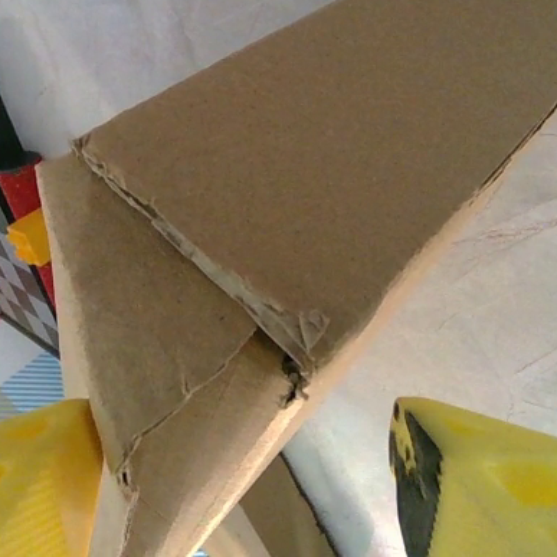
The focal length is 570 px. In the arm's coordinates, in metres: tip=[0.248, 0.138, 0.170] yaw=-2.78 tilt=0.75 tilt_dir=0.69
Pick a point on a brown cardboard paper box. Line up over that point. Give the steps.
Brown cardboard paper box: at (311, 167)
Where the gripper would land: (245, 426)
Error right in the picture ≈ -0.010 m, after correcting for the viewing angle (in raw pixels, the point is right of the landing spot)
Error up in the picture ≈ 0.032 m
Picture right, in the arm's axes = (cos(yaw), sin(yaw)) = (cos(-2.78), sin(-2.78)) = (-0.935, -0.354)
Picture up, in the arm's axes = (-sin(yaw), cos(yaw)) = (0.354, -0.935)
Move = error right × picture right + error up × picture up = -0.010 × (-0.935, -0.354) + 0.032 × (0.354, -0.935) = (0.021, -0.026) m
Target = tip + move = (0.248, 0.138) + (0.021, -0.026) = (0.269, 0.112) m
Distance to move = √(0.021² + (-0.026)²) = 0.033 m
Lined up before the move (within 0.02 m)? 0.033 ≥ 0.02, so no
